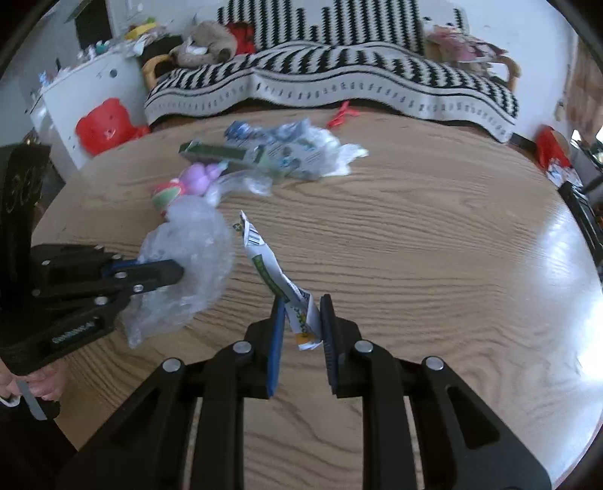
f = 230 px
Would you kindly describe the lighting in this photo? Bright, with glare on the right
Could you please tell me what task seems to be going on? Clearing litter off a table
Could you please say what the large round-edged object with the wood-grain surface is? It is a wooden table.
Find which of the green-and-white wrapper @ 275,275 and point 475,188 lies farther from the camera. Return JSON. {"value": "point 475,188"}
